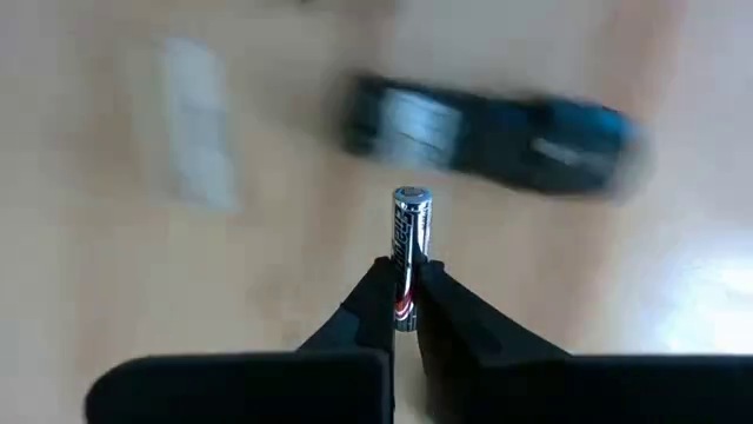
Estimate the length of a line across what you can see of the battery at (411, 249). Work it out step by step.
Actual span ≈ 3.6 cm
Opposite edges: (409, 331), (413, 188)
Span in the image = √((413 - 409)² + (331 - 188)²) = 143 px
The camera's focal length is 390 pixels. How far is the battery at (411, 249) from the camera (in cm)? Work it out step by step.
Distance from the camera = focal length × actual span / span in the image = 390 × 3.6 / 143 = 9.8 cm
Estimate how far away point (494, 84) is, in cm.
14.3
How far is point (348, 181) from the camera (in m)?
0.14
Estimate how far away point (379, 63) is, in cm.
13.9
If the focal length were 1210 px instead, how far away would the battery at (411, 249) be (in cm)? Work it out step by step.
Distance from the camera = focal length × actual span / span in the image = 1210 × 3.6 / 143 = 30.5 cm
